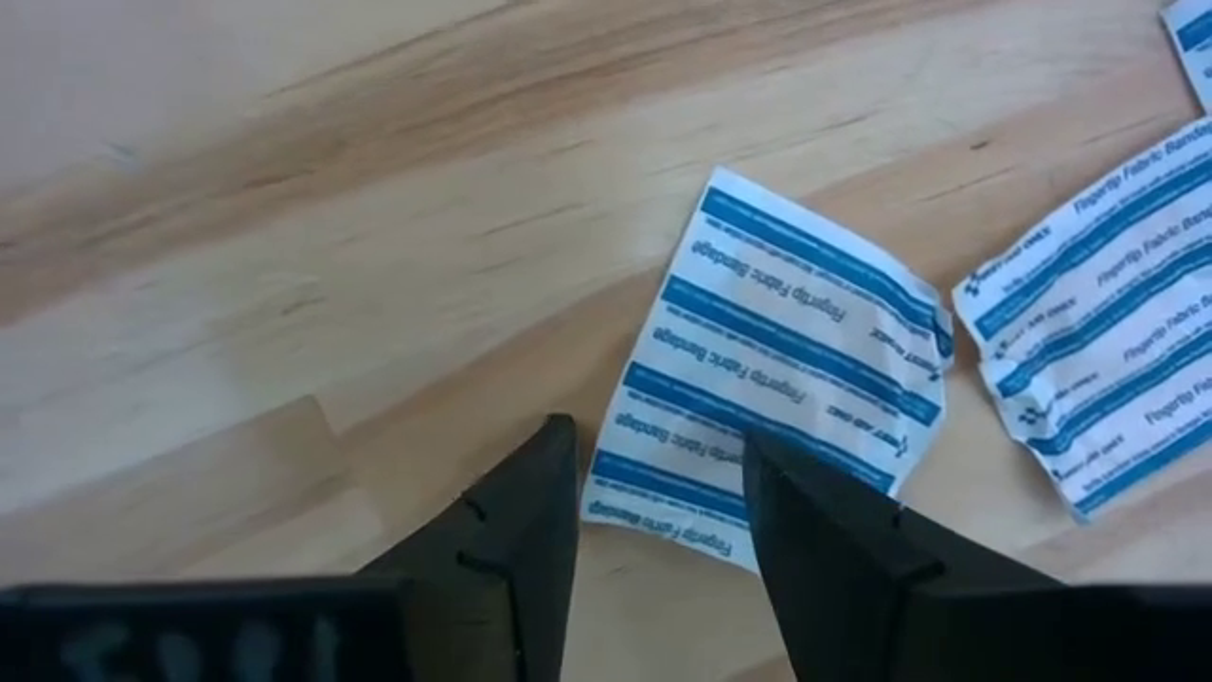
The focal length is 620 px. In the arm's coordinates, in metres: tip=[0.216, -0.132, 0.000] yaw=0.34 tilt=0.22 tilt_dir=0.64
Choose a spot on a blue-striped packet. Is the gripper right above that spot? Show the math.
Blue-striped packet: at (792, 343)
Going straight down, the gripper lands at: (668, 453)
Gap right in the image ≈ 0.021 m
Gap up in the image ≈ 0.020 m
Image right, in the arm's axes = (cos(yaw), sin(yaw)) = (cos(0.34), sin(0.34)) = (0.943, 0.333)
Image up, in the arm's axes = (-sin(yaw), cos(yaw)) = (-0.333, 0.943)
Move = gap right · image right + gap up · image up = 0.021 · (0.943, 0.333) + 0.020 · (-0.333, 0.943) = (0.013, 0.026) m
New position = tip + move = (0.216, -0.132) + (0.013, 0.026) = (0.229, -0.106) m
Length of the move = √(0.013² + 0.026²) = 0.029 m
Lined up (within 0.02 m)? 0.029 ≥ 0.02, so no
